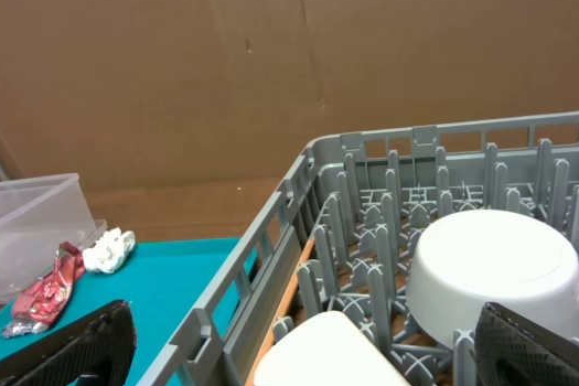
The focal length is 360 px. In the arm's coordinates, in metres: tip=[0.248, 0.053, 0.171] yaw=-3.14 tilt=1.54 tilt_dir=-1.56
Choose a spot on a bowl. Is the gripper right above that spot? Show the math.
Bowl: at (494, 257)
Spot straight below the gripper: below the picture
Gap right in the picture ≈ 0.107 m
Gap up in the picture ≈ 0.115 m
Picture right, in the arm's axes = (cos(yaw), sin(yaw)) = (cos(-3.14), sin(-3.14)) = (-1.000, -0.002)
Picture up, in the arm's axes = (-sin(yaw), cos(yaw)) = (0.002, -1.000)
Move = gap right × picture right + gap up × picture up = 0.107 × (-1.000, -0.002) + 0.115 × (0.002, -1.000) = (-0.107, -0.115) m
Target = tip + move = (0.248, 0.053) + (-0.107, -0.115) = (0.141, -0.062) m
Length of the move = √((-0.107)² + (-0.115)²) = 0.157 m
Lined up (within 0.02 m)? 0.157 ≥ 0.02, so no
